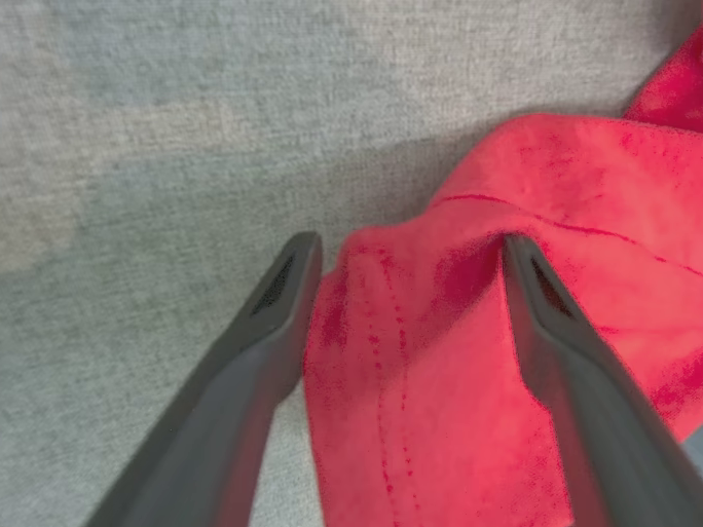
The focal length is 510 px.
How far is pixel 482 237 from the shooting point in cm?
10.5

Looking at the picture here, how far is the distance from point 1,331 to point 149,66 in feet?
0.204

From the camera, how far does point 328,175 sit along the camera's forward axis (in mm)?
112

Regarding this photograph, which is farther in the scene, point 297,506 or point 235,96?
point 297,506

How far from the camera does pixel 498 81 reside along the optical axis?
0.378ft

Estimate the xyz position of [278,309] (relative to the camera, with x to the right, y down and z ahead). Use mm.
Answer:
(-12, 8, 86)

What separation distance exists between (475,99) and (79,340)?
104 mm

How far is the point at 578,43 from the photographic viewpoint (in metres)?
0.118

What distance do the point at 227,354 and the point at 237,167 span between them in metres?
0.043

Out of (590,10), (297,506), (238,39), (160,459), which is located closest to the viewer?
(160,459)

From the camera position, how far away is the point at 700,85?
125 mm

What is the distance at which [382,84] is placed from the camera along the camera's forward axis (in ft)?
0.347

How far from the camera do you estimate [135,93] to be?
91 mm

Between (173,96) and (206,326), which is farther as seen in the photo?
(206,326)

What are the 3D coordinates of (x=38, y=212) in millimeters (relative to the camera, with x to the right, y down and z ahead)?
(-58, -10, 96)

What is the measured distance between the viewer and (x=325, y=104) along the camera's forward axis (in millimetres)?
104

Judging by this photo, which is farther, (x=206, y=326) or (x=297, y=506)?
(x=297, y=506)

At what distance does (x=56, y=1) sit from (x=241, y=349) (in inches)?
2.49

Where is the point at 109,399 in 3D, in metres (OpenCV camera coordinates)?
(-0.057, 0.032, 0.125)

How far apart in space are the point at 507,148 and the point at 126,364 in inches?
4.02

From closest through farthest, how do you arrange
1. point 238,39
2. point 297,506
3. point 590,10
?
point 238,39 → point 590,10 → point 297,506

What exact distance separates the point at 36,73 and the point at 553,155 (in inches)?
4.13

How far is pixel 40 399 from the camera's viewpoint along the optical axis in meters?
0.119
